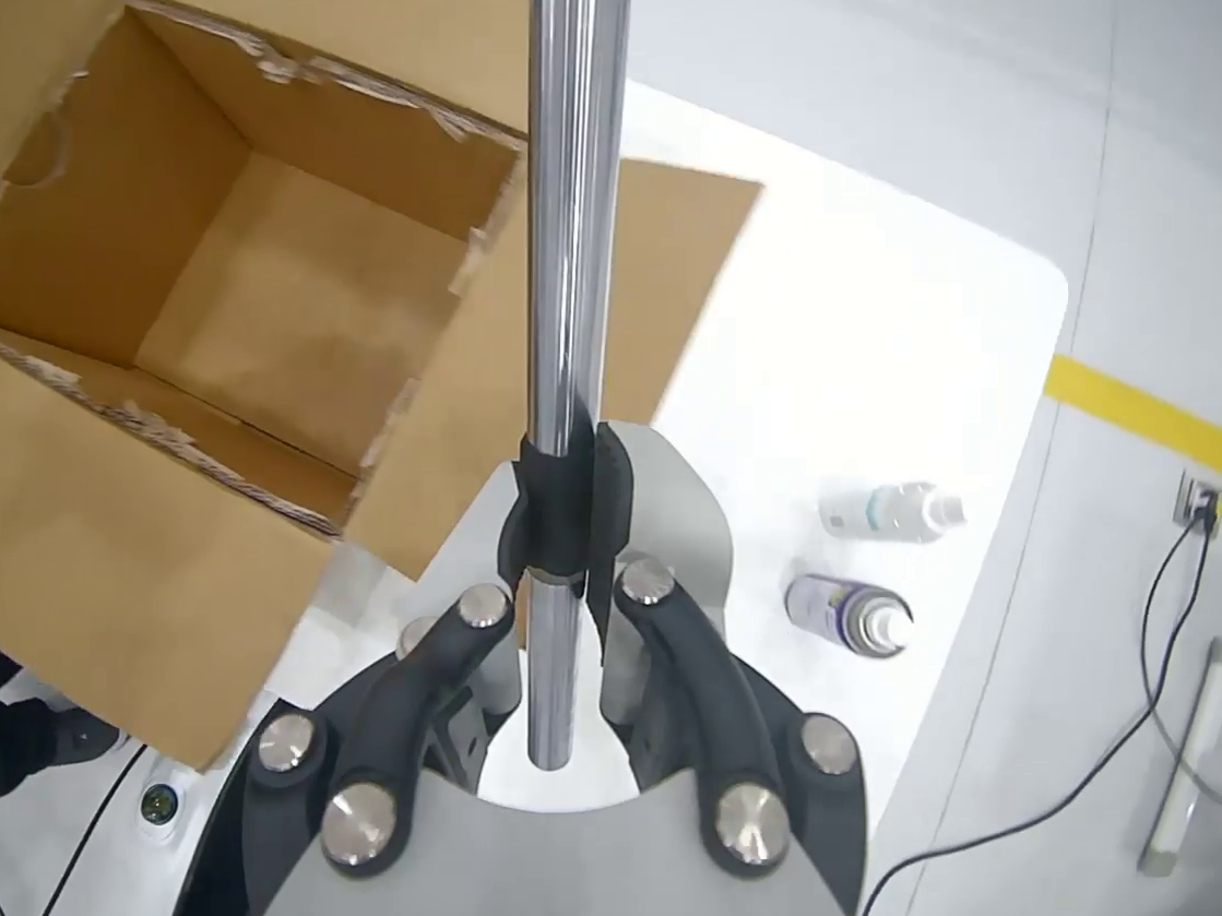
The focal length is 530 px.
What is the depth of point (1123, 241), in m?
1.083
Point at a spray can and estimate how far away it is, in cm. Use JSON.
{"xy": [865, 618], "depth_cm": 31.1}
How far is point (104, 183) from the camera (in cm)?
34.9
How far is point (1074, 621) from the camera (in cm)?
95.5
